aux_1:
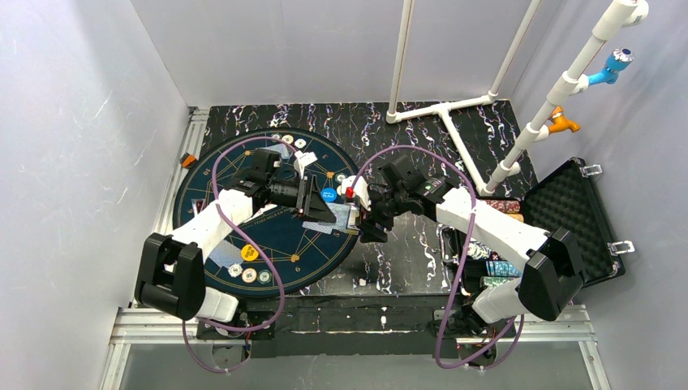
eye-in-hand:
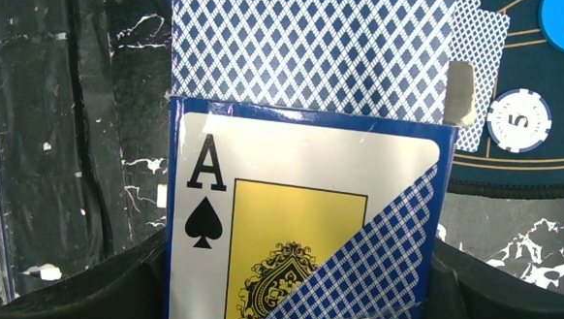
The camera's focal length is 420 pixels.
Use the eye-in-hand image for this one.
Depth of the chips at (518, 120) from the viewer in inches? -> 10.1 inches
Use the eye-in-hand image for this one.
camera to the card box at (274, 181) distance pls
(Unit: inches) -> 3.8 inches
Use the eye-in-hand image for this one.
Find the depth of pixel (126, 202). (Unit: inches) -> 11.7 inches
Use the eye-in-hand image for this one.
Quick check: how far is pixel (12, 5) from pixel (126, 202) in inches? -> 6.2 inches
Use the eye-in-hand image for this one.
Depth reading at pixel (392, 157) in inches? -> 3.6 inches
